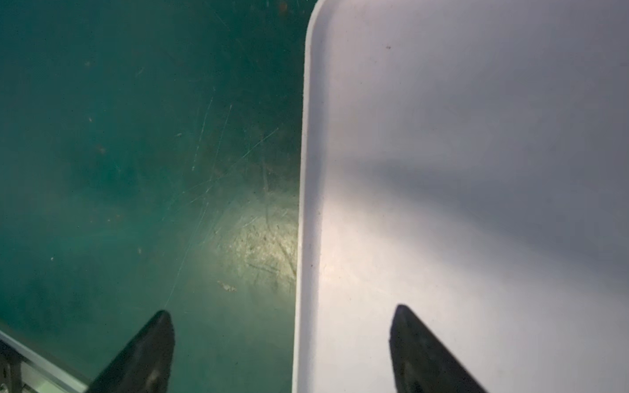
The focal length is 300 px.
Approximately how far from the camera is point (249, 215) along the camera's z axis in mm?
179

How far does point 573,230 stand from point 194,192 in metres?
0.189

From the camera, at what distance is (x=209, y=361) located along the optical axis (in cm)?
21.2

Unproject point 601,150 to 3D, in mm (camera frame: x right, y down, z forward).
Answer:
(108, -18, 127)

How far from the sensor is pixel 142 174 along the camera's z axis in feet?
0.655

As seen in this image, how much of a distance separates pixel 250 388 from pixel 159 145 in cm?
16.0

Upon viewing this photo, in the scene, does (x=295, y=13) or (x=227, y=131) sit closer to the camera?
(x=295, y=13)

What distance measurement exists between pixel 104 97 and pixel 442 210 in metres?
0.233

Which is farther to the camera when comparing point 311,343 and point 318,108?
point 311,343

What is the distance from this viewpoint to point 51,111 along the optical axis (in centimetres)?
21.9

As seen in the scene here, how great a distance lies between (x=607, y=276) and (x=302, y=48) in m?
0.156

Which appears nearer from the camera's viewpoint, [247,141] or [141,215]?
[247,141]

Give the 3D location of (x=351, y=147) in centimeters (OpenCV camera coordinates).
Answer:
(1.8, -2.4, 15.3)

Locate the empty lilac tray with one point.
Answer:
[492, 141]

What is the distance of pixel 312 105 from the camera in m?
0.154

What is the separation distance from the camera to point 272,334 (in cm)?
19.1

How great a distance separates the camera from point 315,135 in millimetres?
157

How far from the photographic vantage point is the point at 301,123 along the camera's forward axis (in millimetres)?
158
